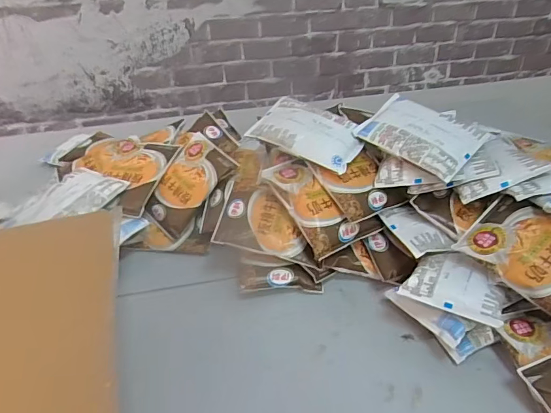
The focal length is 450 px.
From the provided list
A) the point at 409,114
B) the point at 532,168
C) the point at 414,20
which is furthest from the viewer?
the point at 414,20

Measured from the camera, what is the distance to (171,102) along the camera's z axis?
1.074 metres

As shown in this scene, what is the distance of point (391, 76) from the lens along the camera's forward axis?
3.867 feet

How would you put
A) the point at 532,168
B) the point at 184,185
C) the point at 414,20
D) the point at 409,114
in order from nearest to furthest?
the point at 532,168
the point at 409,114
the point at 184,185
the point at 414,20

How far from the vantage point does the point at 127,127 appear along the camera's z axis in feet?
3.528

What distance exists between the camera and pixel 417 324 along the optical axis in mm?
474

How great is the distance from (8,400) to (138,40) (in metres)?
0.820

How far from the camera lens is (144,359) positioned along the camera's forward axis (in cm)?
44.3

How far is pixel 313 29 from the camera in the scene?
41.27 inches

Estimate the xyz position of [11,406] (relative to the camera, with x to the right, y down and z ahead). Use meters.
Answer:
(-0.187, 0.142, 0.328)

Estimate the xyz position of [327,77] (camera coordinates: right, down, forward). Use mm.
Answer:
(133, -329, 1134)

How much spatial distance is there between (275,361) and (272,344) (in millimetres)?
19

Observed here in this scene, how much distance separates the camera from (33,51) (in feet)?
3.064

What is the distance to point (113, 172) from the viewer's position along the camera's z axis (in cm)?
62.7

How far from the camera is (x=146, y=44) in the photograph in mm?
984

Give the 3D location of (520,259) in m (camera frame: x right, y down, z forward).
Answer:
(0.242, 0.052, 0.428)

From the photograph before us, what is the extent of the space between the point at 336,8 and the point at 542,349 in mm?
861

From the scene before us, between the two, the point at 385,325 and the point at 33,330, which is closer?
the point at 33,330

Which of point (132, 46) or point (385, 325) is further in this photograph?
point (132, 46)

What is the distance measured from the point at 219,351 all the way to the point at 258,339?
0.043m

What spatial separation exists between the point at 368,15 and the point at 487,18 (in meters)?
0.346

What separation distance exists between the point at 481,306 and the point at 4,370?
0.409 meters

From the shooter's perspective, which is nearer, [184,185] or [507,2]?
[184,185]
